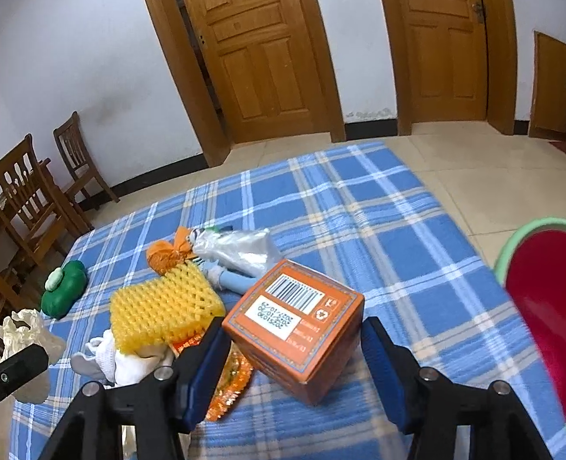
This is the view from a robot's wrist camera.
Between the point at column 303, row 410 and the point at column 179, row 256, how much farther out is the latter?
Answer: 12.0 cm behind.
Between the orange box located at column 298, row 321 and the point at column 130, row 159, how much farther out is the latter?
Answer: 177.0 cm behind.
Between the point at column 356, row 454 and the point at column 166, row 85, how much farther out is the latter?
Answer: 137.9 cm behind.
Between the point at column 451, row 146 and the point at column 261, row 139, how much farther out is the latter?
Answer: 65.4 cm behind.
how far between the point at column 166, row 85 and the orange box located at column 298, row 321
Answer: approx 188.4 cm
